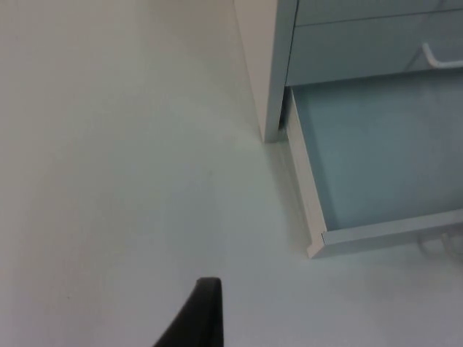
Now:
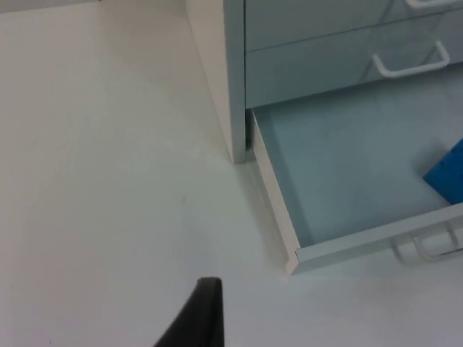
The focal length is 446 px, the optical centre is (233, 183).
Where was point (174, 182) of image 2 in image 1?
[204, 155]
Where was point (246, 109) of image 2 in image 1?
[285, 87]
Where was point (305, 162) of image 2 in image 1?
[337, 148]
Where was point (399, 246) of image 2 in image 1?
[425, 242]
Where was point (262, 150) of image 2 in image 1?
[297, 130]
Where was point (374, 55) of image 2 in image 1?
[424, 44]
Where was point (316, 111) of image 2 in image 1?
[354, 97]
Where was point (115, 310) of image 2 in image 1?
[136, 274]
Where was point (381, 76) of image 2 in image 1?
[429, 66]
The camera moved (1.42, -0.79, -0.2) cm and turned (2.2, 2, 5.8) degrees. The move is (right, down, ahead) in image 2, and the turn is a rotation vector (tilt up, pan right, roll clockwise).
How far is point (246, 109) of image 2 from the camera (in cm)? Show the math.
Match in image 1: (285, 87)
Lens distortion: small
Corrected for the turn = (285, 87) rotated by (-2.2, -2, -5.8) degrees = (260, 101)
Parallax in x = 260 - 246 = 14 px
Pixels from centre = 260 - 233 = 27 px
Depth = (focal length * move right - pixels from centre * move ahead) / parallax = (446 * 1.42 - 27 * (-0.2)) / 14 = (633.32 - (-5.4)) / 14 = 638.72 / 14 = 45.6 cm
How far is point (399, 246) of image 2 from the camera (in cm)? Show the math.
Match in image 1: (425, 242)
Lens distortion: small
Corrected for the turn = (425, 242) rotated by (-2.2, -2, -5.8) degrees = (413, 240)
Parallax in x = 413 - 399 = 14 px
Pixels from centre = 413 - 233 = 180 px
Depth = (focal length * move right - pixels from centre * move ahead) / parallax = (446 * 1.42 - 180 * (-0.2)) / 14 = (633.32 - (-36)) / 14 = 669.32 / 14 = 47.8 cm
